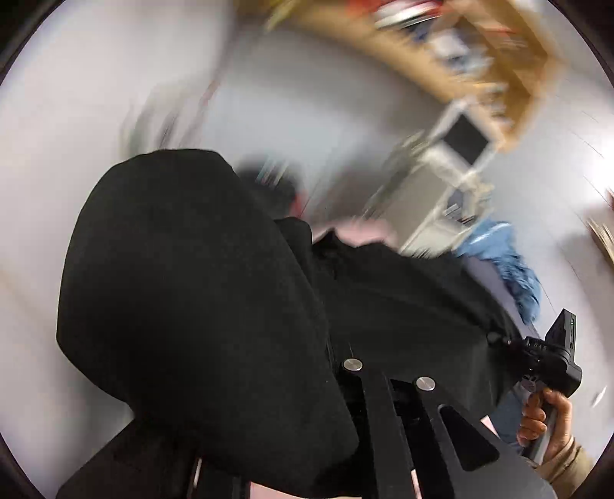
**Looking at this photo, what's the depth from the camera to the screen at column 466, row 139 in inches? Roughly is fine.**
30

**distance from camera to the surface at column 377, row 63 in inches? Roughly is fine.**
29

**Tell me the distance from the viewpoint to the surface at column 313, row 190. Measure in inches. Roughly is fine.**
50

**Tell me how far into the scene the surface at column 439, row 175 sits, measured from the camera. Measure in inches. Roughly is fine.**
28

